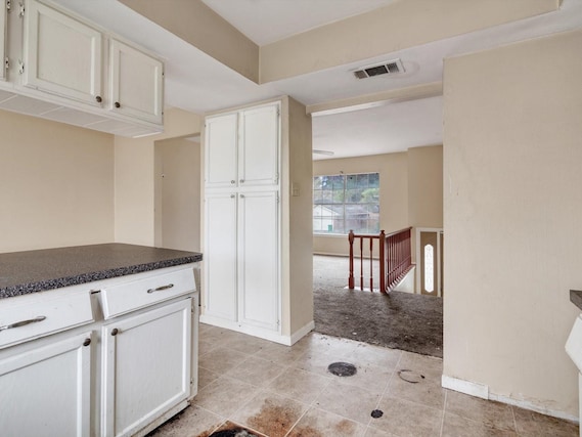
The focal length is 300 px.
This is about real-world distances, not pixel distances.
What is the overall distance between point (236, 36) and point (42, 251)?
6.61 ft

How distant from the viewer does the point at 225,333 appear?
3040mm

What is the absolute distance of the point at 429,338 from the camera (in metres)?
2.87

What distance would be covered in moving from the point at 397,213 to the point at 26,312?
23.0ft

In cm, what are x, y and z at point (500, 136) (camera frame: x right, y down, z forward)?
(134, -52, 191)

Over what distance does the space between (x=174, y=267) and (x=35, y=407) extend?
78cm

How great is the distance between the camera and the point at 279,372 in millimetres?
2308

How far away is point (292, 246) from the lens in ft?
9.26

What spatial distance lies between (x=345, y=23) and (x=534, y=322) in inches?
92.6

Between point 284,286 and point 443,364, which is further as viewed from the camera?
point 284,286

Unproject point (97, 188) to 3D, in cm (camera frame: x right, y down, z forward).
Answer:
(-263, -40, 412)

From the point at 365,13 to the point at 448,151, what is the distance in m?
1.12

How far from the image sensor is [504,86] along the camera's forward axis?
190 cm

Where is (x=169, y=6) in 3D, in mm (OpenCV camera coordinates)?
(-722, -1257, 1793)

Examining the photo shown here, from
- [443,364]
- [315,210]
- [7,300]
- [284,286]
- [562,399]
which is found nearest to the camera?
[7,300]

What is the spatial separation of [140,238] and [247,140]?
7.15 feet

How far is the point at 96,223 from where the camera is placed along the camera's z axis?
13.5ft

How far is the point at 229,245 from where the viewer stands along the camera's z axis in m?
3.08

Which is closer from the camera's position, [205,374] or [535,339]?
[535,339]

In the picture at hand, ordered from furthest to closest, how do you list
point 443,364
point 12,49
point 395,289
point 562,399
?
point 395,289, point 443,364, point 562,399, point 12,49

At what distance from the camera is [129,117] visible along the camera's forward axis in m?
1.91

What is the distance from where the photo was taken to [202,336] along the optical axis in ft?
9.76

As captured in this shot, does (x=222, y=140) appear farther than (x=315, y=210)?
No
